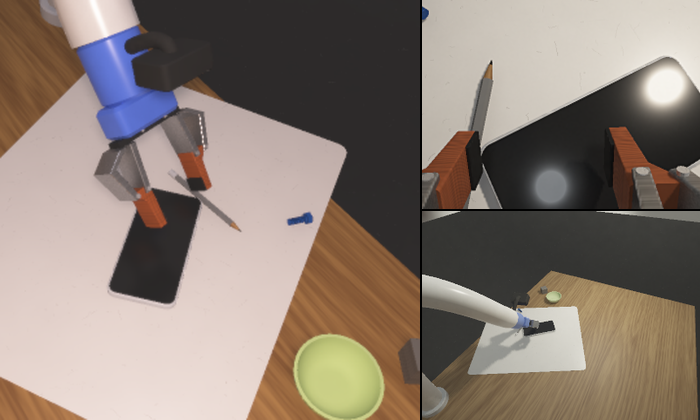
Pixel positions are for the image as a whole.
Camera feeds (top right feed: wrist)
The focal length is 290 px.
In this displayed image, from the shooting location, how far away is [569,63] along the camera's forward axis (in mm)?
196

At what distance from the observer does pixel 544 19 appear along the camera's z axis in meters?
0.20

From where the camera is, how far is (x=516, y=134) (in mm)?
171

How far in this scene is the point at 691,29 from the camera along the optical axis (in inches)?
8.30

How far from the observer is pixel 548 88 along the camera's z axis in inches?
7.45

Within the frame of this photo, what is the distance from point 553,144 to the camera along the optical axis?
0.17 meters

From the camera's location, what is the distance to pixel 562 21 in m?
0.20

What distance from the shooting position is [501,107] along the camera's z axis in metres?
0.18

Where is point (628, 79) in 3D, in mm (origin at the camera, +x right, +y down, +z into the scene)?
(44, -17, 186)

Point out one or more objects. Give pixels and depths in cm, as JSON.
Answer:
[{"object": "pencil", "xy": [476, 126], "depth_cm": 17.2}, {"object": "phone", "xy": [567, 154], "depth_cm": 16.9}]
